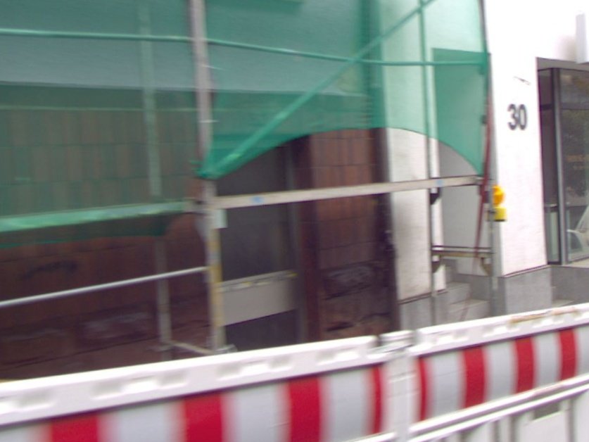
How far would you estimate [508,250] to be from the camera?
8.31 meters

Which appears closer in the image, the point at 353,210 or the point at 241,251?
the point at 353,210

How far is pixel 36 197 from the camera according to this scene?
4.62 m

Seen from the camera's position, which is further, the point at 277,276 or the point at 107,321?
the point at 277,276

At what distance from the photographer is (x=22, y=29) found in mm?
3850

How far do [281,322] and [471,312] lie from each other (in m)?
2.38

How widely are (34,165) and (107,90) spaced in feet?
2.30

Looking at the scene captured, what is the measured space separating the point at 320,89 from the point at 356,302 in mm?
2150

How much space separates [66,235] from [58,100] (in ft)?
3.09

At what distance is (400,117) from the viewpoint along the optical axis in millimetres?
7028

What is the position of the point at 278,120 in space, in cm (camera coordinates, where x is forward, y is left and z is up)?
(486, 11, 67)

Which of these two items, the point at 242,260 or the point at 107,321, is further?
the point at 242,260

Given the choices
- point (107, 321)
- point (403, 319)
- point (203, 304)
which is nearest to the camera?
point (107, 321)

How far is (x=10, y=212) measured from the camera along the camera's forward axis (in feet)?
13.2

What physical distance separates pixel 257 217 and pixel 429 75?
236 cm

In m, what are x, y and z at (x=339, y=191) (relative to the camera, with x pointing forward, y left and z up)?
(5.47, -0.36, 0.23)

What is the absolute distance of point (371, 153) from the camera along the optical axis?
685 centimetres

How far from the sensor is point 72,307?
4948 mm

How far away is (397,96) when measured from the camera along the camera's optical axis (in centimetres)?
701

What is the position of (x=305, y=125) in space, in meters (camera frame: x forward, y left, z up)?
(5.91, -0.09, 0.78)

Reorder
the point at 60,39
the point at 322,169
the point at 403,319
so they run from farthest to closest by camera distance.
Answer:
the point at 403,319 > the point at 322,169 > the point at 60,39

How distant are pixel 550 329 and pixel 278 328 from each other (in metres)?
3.76

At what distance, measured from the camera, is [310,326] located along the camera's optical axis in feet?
21.8
